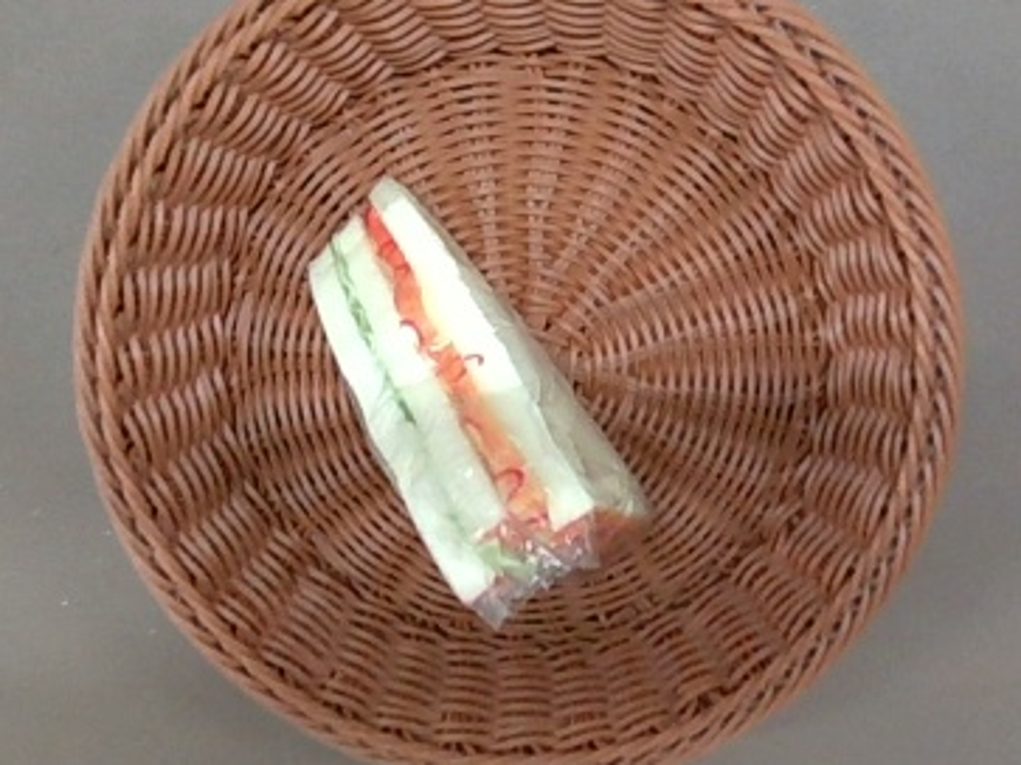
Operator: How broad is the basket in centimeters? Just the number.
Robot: 28.6
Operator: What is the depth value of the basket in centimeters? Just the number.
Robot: 37.8
